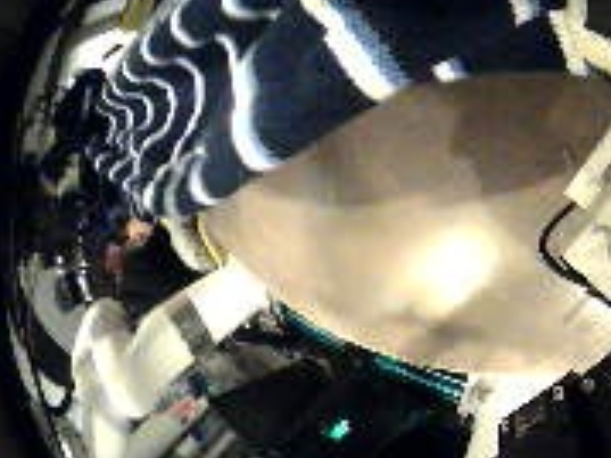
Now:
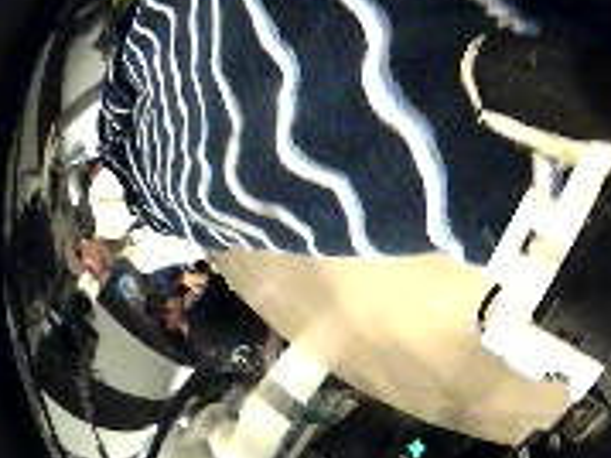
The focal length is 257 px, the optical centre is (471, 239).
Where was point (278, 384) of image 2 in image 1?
[190, 303]
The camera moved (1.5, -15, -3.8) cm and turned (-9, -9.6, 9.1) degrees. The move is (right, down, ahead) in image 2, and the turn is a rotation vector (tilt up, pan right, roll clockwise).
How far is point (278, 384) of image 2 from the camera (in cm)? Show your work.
Same point in image 1: (190, 303)
Lens distortion: too large to triangulate
Depth by eye ≈ 34.4 cm
